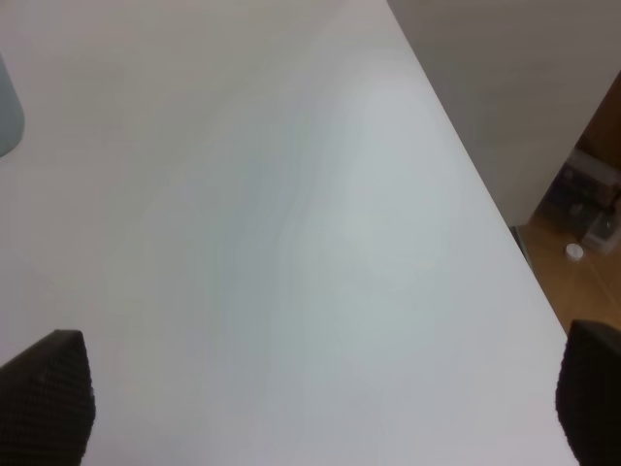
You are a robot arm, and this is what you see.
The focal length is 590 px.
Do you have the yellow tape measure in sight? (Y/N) N
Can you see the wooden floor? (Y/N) Y
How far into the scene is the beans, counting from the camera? I don't see any beans in this image.
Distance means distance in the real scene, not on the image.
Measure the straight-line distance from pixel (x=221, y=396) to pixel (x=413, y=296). That's roughly 5.8 in.
